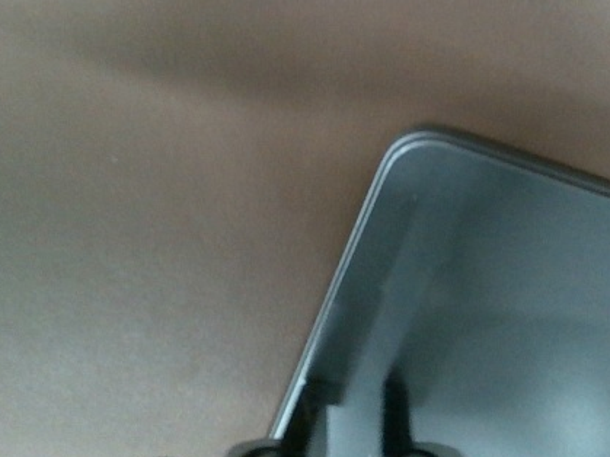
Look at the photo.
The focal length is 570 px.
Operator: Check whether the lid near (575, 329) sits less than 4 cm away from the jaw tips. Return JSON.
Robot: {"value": false}
